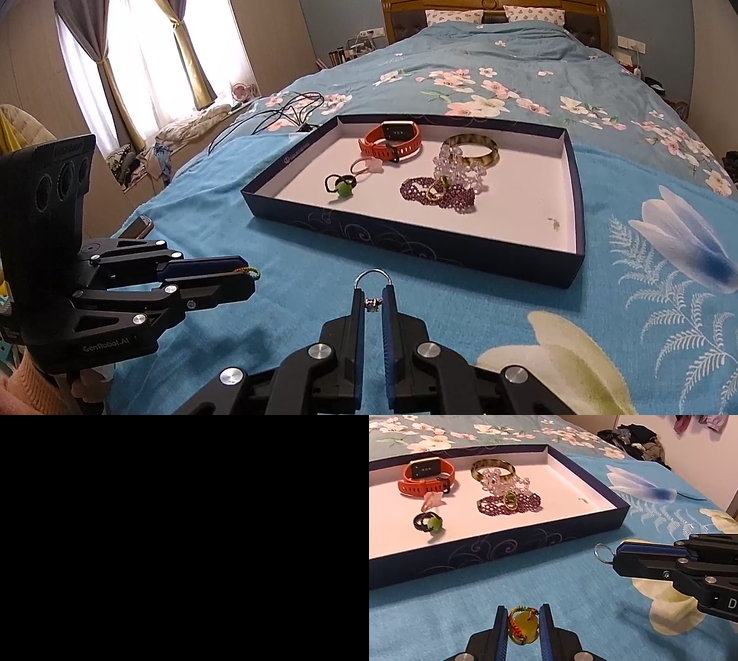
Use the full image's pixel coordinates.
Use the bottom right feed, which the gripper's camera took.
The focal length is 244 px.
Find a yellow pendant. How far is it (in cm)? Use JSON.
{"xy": [522, 626], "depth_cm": 11.8}
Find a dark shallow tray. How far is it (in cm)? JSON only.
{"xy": [480, 549], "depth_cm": 19.0}
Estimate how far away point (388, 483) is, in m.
0.272
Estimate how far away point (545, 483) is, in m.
0.325
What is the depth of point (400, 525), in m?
0.219
